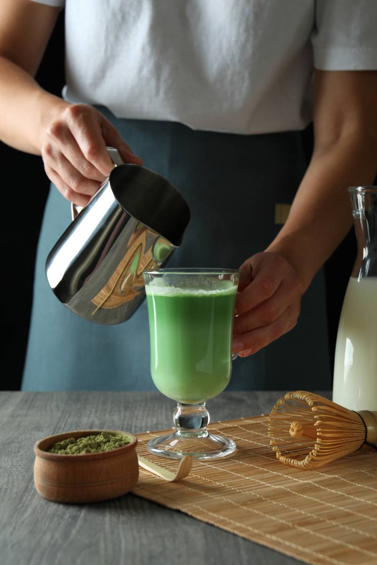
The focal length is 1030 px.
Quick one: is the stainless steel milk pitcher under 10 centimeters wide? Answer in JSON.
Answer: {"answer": true}
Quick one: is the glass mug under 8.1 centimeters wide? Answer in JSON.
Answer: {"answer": true}
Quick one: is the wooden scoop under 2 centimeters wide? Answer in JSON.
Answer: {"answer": true}
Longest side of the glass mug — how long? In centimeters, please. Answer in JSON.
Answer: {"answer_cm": 14.8}
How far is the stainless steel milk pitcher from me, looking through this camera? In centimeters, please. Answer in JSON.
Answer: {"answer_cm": 82.1}
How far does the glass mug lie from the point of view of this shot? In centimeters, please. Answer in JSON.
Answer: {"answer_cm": 80.4}
